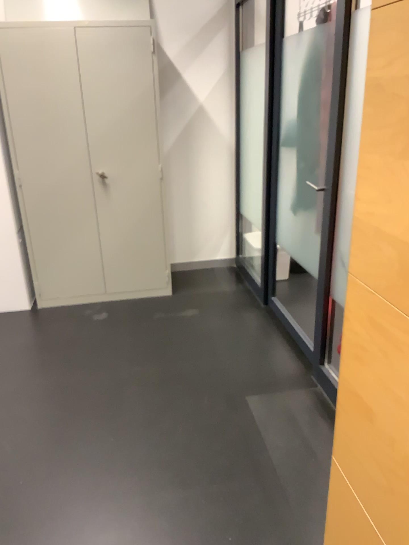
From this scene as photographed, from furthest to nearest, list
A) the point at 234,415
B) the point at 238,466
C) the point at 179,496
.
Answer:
1. the point at 234,415
2. the point at 238,466
3. the point at 179,496

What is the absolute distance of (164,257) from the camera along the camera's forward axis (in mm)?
3465

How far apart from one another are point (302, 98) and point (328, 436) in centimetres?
169

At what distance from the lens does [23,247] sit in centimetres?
327

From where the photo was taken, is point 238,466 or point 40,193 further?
point 40,193

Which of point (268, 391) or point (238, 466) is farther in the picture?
point (268, 391)

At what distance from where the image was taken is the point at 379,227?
833mm

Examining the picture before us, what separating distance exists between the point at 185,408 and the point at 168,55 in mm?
2602

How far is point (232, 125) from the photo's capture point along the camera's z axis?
3715 mm

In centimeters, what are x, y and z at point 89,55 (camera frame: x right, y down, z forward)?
(-72, -133, 289)

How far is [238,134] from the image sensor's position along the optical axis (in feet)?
12.3

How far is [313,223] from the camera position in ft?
7.99

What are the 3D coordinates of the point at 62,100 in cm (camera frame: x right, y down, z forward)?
(-91, -107, 295)

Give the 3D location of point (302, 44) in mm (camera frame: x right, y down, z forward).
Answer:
(717, -1609, 3314)

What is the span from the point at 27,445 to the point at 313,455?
1.25 meters

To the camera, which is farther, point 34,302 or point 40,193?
point 34,302

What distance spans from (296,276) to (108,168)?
1678mm

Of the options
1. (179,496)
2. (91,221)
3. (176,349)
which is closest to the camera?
(179,496)

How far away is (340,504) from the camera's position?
119 cm

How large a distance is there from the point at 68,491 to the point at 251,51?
3.22 m

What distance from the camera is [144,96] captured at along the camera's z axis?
302 centimetres

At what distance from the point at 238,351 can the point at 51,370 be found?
3.56 feet

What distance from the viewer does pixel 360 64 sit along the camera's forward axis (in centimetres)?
180
